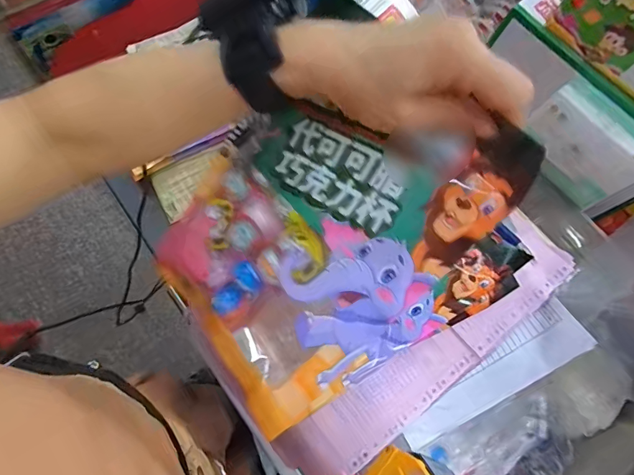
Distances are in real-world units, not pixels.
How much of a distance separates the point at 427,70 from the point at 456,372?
0.311 meters

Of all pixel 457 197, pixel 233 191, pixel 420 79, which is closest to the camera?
pixel 420 79

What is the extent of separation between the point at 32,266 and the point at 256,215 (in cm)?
127.1

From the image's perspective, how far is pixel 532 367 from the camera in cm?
43.9

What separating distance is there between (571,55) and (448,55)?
341 millimetres

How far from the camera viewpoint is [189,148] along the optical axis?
0.657 meters

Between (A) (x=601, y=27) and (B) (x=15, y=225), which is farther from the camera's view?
(B) (x=15, y=225)

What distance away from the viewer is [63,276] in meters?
1.259

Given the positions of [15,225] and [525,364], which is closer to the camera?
[525,364]

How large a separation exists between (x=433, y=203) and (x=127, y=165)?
0.209 m

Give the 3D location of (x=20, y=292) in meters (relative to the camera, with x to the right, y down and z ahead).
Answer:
(-0.901, 0.168, 1.228)

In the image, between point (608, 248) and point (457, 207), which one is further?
point (608, 248)

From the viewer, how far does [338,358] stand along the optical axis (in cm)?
28.2

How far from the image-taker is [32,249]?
1270 mm

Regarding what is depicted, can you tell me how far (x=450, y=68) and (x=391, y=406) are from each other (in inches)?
12.37

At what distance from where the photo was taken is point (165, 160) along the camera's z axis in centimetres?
65.8

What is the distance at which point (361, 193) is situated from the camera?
0.270 meters

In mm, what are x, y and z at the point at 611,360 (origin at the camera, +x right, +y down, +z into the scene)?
(316, 133, 479)

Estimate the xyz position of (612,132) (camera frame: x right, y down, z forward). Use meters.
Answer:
(0.289, -0.103, 0.436)

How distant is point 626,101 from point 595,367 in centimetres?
28.3

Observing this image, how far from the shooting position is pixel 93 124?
0.843ft

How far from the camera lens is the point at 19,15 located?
0.934 metres

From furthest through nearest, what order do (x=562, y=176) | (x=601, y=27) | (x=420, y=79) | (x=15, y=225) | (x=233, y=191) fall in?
(x=15, y=225)
(x=562, y=176)
(x=601, y=27)
(x=233, y=191)
(x=420, y=79)
